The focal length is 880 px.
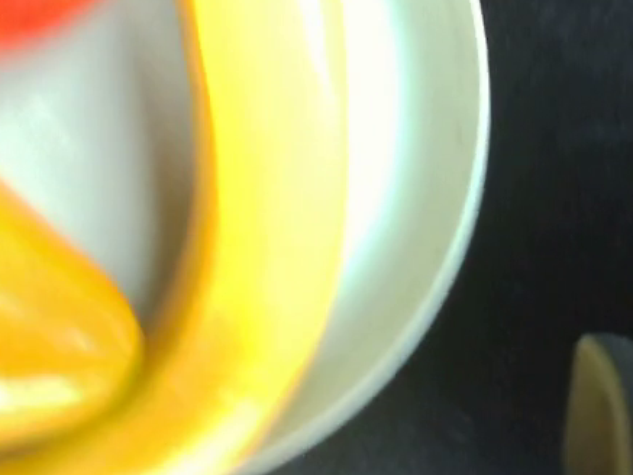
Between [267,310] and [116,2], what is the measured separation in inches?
3.07

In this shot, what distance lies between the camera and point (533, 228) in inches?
8.66

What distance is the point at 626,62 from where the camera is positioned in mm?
209

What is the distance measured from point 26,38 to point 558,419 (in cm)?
16.2

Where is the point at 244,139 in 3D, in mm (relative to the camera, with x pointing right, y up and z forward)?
(-15, 20, 181)

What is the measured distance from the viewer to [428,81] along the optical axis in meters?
0.203

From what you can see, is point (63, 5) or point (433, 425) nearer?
point (63, 5)

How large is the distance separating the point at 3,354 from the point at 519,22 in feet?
0.444

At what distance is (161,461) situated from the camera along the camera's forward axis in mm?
199

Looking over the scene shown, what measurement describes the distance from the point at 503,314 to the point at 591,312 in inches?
0.90

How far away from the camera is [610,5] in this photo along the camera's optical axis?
20.5cm

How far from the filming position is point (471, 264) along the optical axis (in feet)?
0.728

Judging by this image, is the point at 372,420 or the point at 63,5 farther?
the point at 372,420

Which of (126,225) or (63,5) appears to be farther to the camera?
(126,225)

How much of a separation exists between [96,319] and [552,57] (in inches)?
4.74

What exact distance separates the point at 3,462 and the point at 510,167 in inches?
5.44

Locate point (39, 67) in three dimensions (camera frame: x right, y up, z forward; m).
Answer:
(-0.064, 0.039, 0.204)

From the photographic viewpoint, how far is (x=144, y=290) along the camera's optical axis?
217mm

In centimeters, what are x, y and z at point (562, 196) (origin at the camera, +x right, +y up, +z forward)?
(6.1, 1.0, 21.8)

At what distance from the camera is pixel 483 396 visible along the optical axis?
0.764 feet

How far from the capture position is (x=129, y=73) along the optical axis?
20.5 cm
